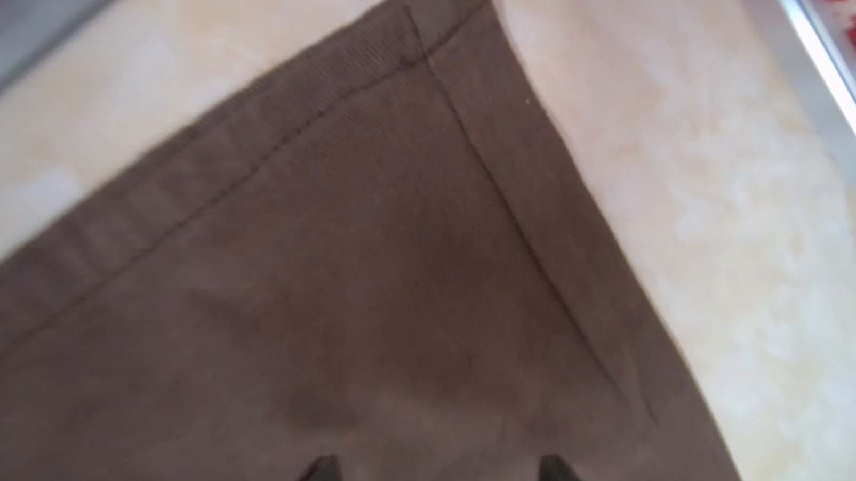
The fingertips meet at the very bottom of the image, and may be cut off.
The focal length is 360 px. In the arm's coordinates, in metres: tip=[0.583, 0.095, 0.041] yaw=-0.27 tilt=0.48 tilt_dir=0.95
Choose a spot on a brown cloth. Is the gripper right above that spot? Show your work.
Brown cloth: at (347, 278)
Spot straight below the gripper: (425, 440)
Error right in the picture: about -0.024 m
Error up in the picture: about 0.048 m
Picture right, in the arm's axes = (cos(yaw), sin(yaw)) = (cos(-0.27), sin(-0.27)) = (0.964, -0.267)
Picture up, in the arm's axes = (-sin(yaw), cos(yaw)) = (0.267, 0.964)
Move = error right * picture right + error up * picture up = -0.024 * (0.964, -0.267) + 0.048 * (0.267, 0.964) = (-0.010, 0.053) m
Goal = tip + move = (0.583, 0.095) + (-0.010, 0.053) = (0.573, 0.148) m
Distance to move = sqrt((-0.010)^2 + 0.053^2) = 0.054 m
Lined up (within 0.02 m)? 0.054 >= 0.02, so no
